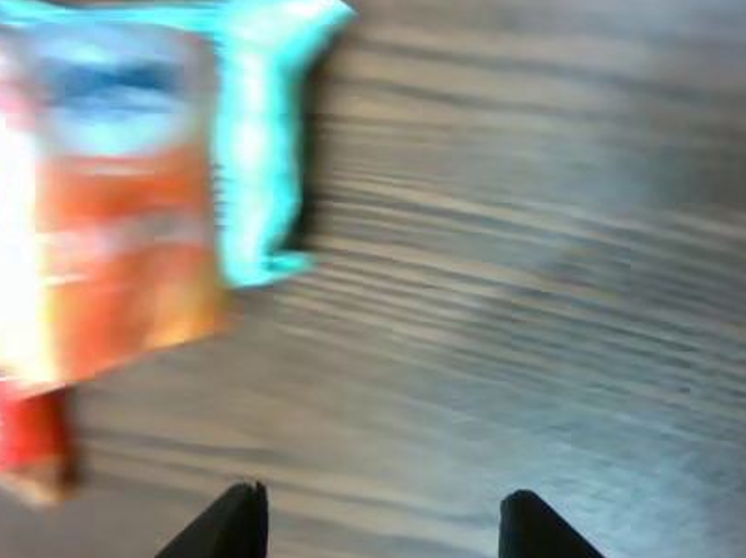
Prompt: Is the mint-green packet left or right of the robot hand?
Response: left

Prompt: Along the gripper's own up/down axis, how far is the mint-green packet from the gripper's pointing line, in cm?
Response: up 7.0

